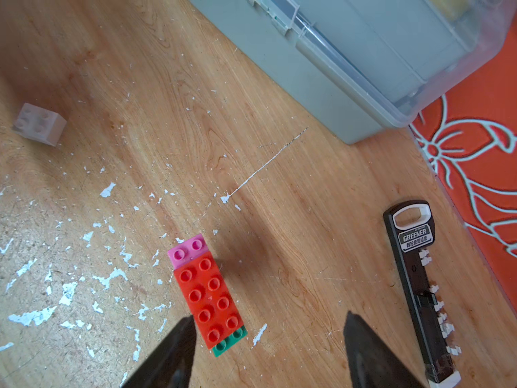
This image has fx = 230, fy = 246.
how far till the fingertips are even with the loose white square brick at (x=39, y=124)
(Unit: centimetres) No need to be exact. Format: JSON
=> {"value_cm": 19}
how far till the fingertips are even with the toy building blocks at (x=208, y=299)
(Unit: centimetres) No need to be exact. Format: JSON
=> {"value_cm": 7}
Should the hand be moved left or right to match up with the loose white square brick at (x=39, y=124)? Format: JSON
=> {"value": "left"}
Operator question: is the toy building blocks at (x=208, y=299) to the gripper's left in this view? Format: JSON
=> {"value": true}
